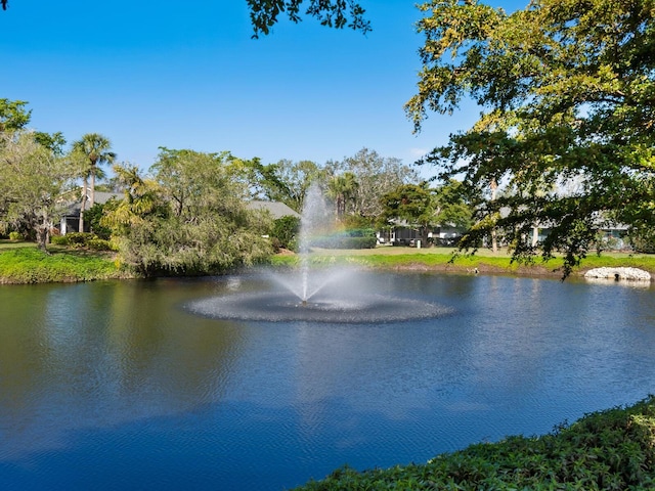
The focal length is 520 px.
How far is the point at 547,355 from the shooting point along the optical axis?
1375 centimetres

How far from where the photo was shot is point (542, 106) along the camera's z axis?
7.58 m

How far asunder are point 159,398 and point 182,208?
22.7 meters

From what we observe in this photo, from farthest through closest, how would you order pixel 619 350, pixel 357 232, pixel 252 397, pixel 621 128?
pixel 357 232 > pixel 619 350 > pixel 252 397 > pixel 621 128

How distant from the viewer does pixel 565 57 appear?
8.19 m

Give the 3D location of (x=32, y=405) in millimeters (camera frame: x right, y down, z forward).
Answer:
(-5467, 2966, 9695)

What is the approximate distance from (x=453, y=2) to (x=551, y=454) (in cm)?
724

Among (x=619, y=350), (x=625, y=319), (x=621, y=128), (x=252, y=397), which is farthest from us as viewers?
(x=625, y=319)

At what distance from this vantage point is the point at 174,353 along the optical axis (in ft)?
44.6

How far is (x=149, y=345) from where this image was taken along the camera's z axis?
14.5 metres

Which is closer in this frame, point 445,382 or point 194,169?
point 445,382

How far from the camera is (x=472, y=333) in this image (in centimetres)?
1630

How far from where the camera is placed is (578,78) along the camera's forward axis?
21.8 ft

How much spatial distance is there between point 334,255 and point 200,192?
1511 cm

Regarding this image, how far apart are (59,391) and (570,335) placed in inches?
560

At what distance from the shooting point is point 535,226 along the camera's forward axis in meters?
8.31

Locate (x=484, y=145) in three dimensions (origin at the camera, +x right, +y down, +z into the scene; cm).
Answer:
(174, -111, 580)

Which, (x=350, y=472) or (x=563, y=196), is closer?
(x=350, y=472)

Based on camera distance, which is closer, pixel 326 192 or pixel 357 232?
pixel 357 232

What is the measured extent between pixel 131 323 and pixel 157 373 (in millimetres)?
6322

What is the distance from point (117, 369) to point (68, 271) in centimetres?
1919

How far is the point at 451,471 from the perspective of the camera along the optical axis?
4.83m

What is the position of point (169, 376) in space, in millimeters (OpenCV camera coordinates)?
(-3501, 2912, 11594)
